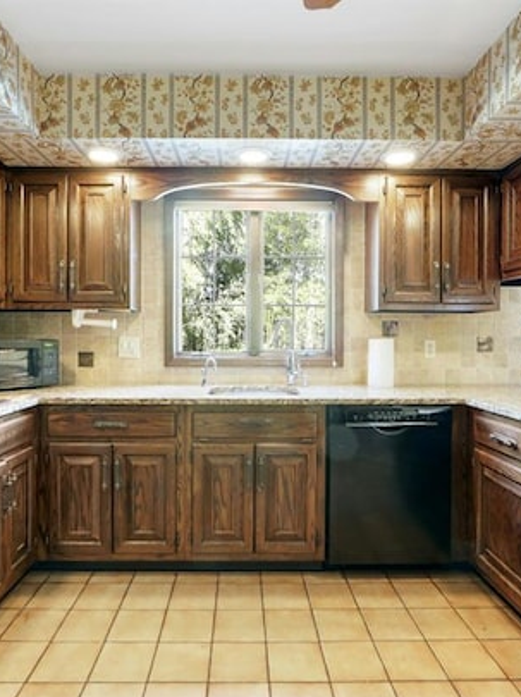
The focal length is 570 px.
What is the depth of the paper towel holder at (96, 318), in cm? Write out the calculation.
Endpoints: (71, 318), (117, 320)
Actual size ~ 26.8 cm
Size in pixels = sqrt((117 - 71)**2 + (320 - 318)**2) = 46 px
Depth = focal length * actual size / size in pixels = 570 * 26.8 / 46 = 332.1 cm
